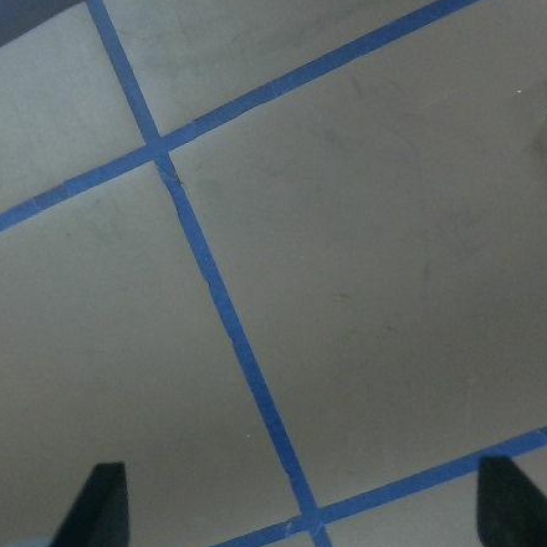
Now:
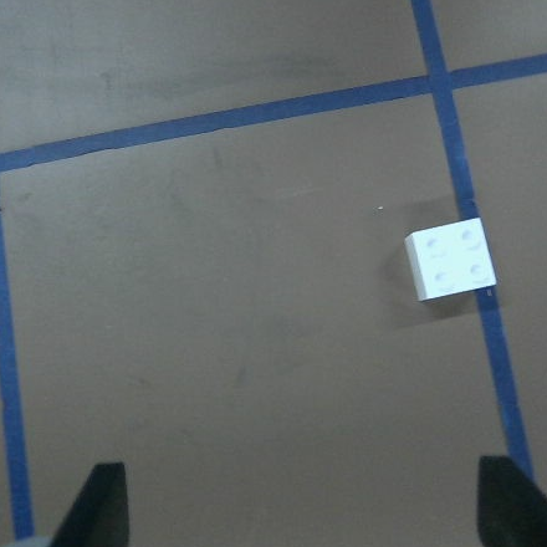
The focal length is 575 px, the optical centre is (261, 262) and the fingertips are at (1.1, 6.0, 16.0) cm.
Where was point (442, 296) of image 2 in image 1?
out of view
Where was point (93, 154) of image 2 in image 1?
[247, 113]
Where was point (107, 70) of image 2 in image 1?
[236, 34]
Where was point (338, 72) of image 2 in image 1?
out of view
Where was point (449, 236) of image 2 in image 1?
out of view
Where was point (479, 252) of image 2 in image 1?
out of view
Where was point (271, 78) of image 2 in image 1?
out of view
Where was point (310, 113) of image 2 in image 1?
[431, 22]
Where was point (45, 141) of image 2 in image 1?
[201, 113]
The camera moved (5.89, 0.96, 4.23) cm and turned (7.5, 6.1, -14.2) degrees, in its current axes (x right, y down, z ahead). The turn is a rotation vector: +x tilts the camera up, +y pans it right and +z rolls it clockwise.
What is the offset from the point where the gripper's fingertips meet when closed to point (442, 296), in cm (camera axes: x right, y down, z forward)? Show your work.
Match in image 1: out of view, so can't triangulate
Depth by eye ≈ 28.5 cm
Right of the camera = (x - centre x) · depth / focal length = (442 - 261) · 28.5 / 575 = 9.0 cm
Down from the camera = (y - centre y) · depth / focal length = (296 - 262) · 28.5 / 575 = 1.7 cm
Offset = (right, down, depth) - fingertips = (9.0, 1.7, 28.5) - (1.1, 6.0, 16.0) = (7.9, -4.3, 12.5) cm
Is that point where the fingertips would close? no
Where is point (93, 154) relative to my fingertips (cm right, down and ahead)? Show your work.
Match in image 1: (247, 113)
Lens distortion: small
Without the rotation = (247, 113) rotated by (-7.5, -6.1, 14.2) degrees = (214, 184)
Parallax in x = 214 - 93 = 121 px
Pixels from centre = 214 - 261 = -47 px
Depth = (focal length · move right - pixels from centre · move ahead) / parallax = (575 · 5.89 - (-47) · 4.23) / 121 = (3386.75 - (-198.81)) / 121 = 3585.56 / 121 = 29.6 cm
Right of the camera = (x - centre x) · depth / focal length = (93 - 261) · 29.6 / 575 = -8.6 cm
Down from the camera = (y - centre y) · depth / focal length = (154 - 262) · 29.6 / 575 = -5.6 cm
Offset = (right, down, depth) - fingertips = (-8.6, -5.6, 29.6) - (1.1, 6.0, 16.0) = (-9.7, -11.6, 13.6) cm
Is that point where the fingertips would close? no
